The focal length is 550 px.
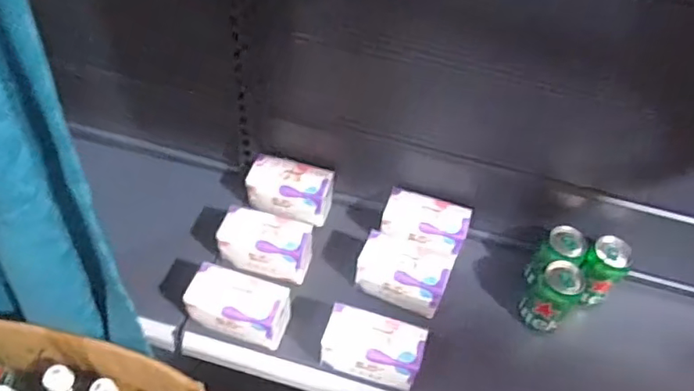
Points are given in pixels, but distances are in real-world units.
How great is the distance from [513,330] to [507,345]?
3.1 centimetres

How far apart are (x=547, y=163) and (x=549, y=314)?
222 millimetres

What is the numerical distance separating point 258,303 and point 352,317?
12.5 centimetres

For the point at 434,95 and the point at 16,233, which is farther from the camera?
the point at 434,95

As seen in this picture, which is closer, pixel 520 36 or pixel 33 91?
pixel 33 91

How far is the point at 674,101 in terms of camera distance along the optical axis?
0.703m

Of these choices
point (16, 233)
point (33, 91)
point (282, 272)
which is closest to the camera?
point (33, 91)

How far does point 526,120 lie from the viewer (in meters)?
0.794

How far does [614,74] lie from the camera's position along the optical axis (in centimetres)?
71.8

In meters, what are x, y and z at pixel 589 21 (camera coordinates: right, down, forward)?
(0.306, -0.219, 0.689)

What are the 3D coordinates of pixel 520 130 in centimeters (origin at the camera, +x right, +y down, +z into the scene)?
(25.6, -9.6, 80.4)

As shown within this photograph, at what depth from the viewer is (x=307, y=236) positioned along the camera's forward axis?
80.9 cm

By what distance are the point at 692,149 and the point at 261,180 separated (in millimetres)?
605

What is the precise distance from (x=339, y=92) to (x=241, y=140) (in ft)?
0.559

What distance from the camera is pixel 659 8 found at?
2.137 ft

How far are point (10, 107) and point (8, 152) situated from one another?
4.7 centimetres

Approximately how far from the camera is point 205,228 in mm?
906

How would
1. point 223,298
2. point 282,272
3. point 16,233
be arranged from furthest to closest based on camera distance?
point 282,272 → point 223,298 → point 16,233

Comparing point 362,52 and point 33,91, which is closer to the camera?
point 33,91

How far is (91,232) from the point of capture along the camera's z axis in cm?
53.6

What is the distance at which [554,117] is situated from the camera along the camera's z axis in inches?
30.72

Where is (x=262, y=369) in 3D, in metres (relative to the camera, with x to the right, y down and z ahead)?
(-0.127, 0.259, 0.816)

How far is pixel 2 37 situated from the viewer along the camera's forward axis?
0.383m
